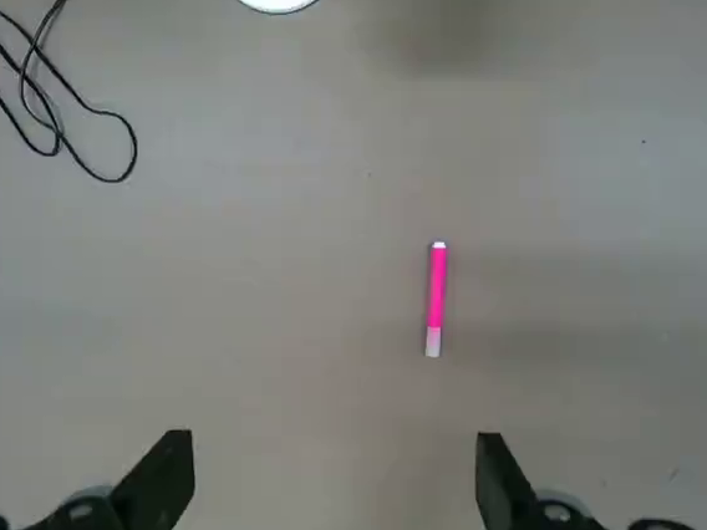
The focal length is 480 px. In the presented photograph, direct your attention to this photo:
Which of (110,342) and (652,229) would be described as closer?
(652,229)

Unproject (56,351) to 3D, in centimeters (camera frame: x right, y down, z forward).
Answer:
(-36.0, 10.5, 58.5)

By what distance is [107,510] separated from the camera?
9.7 centimetres

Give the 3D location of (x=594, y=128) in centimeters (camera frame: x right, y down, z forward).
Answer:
(26.1, -14.8, 52.0)

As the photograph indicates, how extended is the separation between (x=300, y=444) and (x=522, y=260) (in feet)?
1.12

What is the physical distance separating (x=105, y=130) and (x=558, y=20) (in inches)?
19.94

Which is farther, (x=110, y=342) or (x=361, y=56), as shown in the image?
(x=110, y=342)

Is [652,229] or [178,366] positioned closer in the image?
[652,229]

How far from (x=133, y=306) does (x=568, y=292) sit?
0.51m

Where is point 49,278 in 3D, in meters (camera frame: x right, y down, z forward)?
(-0.360, 0.016, 0.574)

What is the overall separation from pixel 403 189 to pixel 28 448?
22.28 inches

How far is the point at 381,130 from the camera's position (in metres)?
0.53

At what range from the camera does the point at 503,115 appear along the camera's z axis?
524 mm

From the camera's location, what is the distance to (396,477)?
0.58 metres

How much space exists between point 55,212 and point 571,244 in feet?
1.94

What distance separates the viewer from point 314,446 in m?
0.58

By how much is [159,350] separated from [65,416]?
15.3cm

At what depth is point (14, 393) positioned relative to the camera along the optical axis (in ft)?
1.95

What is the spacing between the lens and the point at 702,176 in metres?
0.52

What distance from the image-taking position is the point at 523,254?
0.54 metres

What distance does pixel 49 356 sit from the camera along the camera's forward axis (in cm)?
58.6
